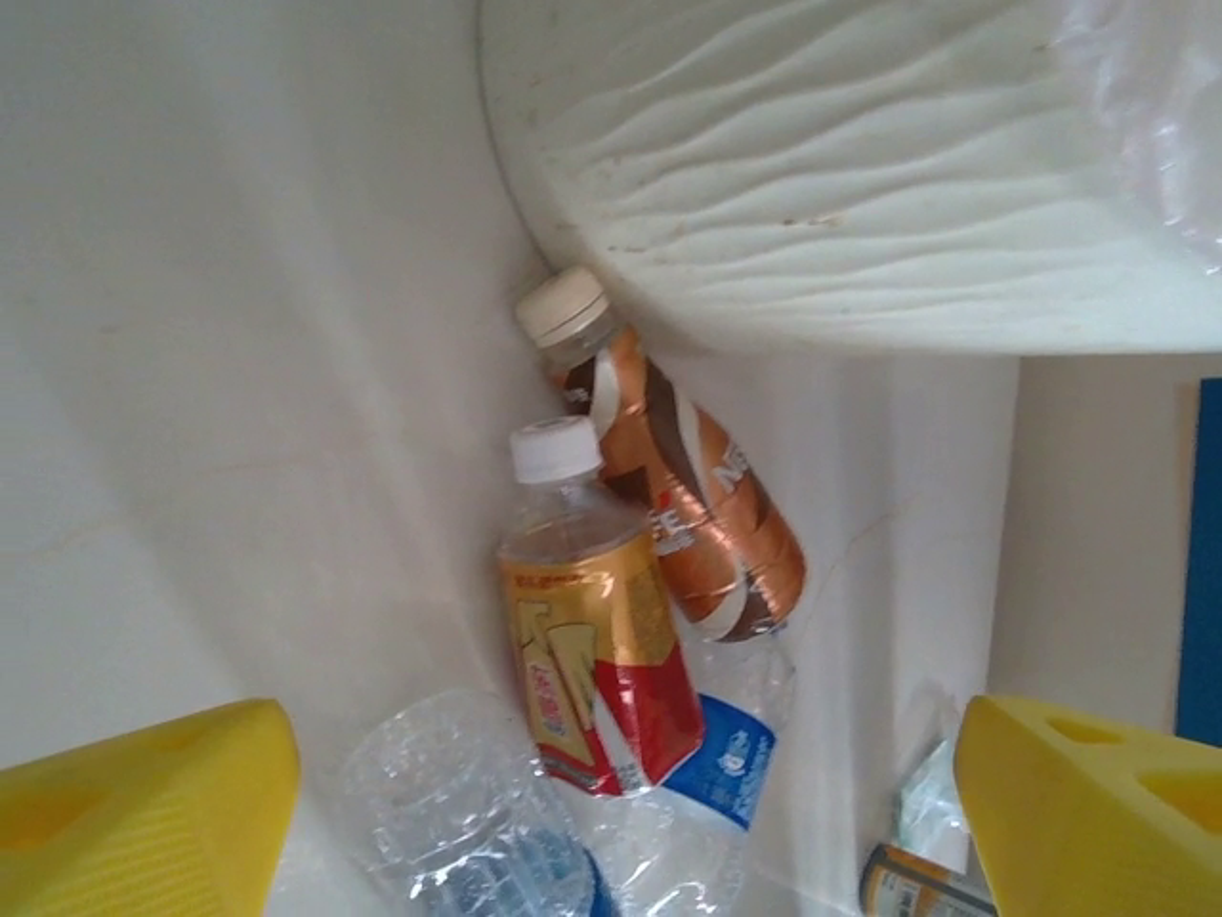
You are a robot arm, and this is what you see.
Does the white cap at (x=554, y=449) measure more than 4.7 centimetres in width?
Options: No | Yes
No

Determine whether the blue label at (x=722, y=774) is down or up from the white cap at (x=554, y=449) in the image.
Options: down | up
down

